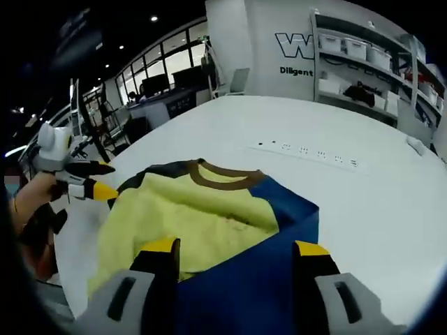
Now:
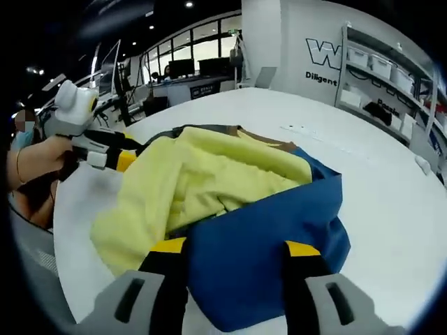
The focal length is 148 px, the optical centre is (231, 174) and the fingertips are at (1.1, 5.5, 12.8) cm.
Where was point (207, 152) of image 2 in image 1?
[168, 201]
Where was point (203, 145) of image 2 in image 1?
[164, 194]
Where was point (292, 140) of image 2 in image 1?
[259, 167]
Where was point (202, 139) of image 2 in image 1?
[161, 189]
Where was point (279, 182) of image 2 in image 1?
[241, 232]
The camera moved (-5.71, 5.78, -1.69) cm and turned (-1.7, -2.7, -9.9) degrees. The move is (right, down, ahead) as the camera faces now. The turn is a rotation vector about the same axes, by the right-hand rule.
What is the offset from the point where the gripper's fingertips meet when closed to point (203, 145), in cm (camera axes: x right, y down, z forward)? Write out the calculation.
Match in image 1: (164, 194)
Lens distortion: too large to triangulate
Estimated depth ~ 25.2 cm
Right of the camera ~ -4.9 cm
Down from the camera ~ -5.1 cm
Offset = (right, down, depth) - fingertips = (-4.9, -5.1, 25.2) - (1.1, 5.5, 12.8) = (-6.0, -10.6, 12.4) cm
Would closing now pinch that exact spot? no
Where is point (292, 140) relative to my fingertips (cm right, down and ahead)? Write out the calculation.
Match in image 1: (259, 167)
Lens distortion: too large to triangulate
Estimated depth ~ 29.2 cm
Right of the camera ~ 13.0 cm
Down from the camera ~ -7.4 cm
Offset = (right, down, depth) - fingertips = (13.0, -7.4, 29.2) - (1.1, 5.5, 12.8) = (11.9, -12.9, 16.4) cm
Would closing now pinch that exact spot? no
